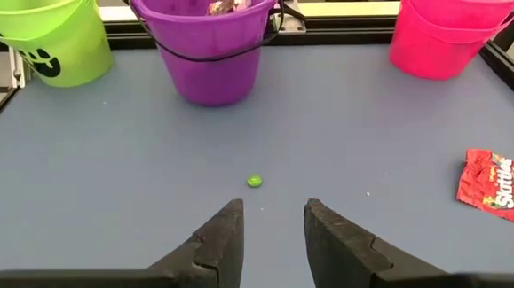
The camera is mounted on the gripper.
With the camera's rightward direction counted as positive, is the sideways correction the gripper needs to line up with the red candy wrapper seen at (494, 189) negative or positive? positive
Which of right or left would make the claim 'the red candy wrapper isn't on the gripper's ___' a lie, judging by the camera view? right
